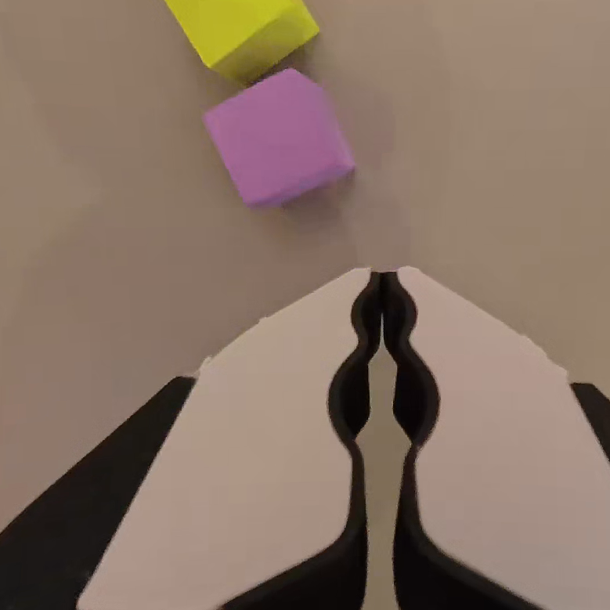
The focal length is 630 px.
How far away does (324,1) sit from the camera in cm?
17.2

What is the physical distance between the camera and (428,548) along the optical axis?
68 mm

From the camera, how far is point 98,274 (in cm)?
20.5

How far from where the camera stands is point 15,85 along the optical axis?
0.20 meters

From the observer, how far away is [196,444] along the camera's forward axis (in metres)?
0.09

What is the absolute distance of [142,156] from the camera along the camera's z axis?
7.65 inches

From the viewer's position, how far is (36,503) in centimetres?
7.8

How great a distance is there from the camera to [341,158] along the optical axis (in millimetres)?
155

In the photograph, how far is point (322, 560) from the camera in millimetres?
68
